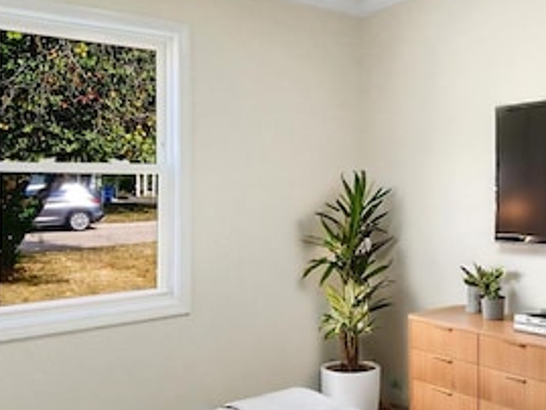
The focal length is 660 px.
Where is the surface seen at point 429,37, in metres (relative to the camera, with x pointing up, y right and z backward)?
(0.99, 0.93, -3.81)

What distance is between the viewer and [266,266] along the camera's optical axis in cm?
405

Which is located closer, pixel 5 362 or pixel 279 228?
pixel 5 362

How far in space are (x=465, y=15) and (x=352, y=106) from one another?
1.07 meters

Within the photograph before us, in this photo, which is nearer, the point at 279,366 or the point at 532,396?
the point at 532,396

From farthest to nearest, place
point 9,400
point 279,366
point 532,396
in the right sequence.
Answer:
point 279,366, point 9,400, point 532,396

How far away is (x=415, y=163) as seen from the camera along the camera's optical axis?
155 inches

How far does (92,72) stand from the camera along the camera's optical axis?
375 cm

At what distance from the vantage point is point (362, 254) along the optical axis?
3.98 meters

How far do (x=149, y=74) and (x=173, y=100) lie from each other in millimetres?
200

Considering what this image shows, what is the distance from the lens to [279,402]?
2755 millimetres

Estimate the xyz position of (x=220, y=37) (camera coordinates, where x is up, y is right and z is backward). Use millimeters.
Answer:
(960, -277, -3938)

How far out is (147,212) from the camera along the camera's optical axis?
3.87m

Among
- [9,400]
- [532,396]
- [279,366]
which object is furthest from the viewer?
[279,366]

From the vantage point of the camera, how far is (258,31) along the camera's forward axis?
13.3ft

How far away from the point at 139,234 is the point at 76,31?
111 cm

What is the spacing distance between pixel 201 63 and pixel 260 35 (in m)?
0.43

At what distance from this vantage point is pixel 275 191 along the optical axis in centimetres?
408

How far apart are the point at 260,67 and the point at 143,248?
1.27 meters

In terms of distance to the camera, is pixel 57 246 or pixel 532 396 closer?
pixel 532 396

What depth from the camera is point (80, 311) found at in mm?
3627

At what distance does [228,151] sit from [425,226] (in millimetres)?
1239

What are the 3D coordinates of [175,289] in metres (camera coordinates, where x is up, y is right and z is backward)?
(-0.48, -0.52, -3.83)
